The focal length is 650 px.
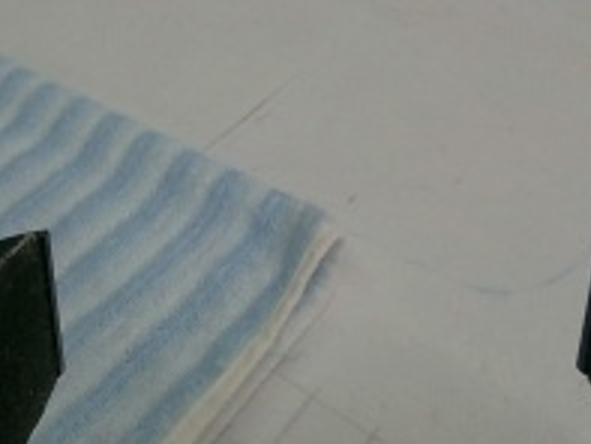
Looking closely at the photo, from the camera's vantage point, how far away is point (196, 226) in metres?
0.23

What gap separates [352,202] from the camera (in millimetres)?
235

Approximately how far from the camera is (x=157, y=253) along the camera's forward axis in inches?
8.55

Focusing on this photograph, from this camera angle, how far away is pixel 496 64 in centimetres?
29.3

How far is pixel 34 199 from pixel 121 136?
1.72 inches

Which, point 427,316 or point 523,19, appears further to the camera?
point 523,19

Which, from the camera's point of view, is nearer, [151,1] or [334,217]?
[334,217]

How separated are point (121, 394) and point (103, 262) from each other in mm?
50

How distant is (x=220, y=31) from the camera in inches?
12.27

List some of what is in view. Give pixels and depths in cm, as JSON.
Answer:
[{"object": "white mat", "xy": [457, 181], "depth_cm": 24.3}]

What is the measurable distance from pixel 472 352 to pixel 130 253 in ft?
0.37

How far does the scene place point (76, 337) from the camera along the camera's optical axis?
0.19m

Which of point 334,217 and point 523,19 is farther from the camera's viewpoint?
point 523,19

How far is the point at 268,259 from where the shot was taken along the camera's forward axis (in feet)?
0.71

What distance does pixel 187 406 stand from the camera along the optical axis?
180 mm

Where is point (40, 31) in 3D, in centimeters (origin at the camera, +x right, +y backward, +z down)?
(-12.4, -31.2, -9.3)

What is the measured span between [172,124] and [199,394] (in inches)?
4.84

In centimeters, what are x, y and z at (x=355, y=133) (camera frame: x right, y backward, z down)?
(2.3, -26.1, -3.5)
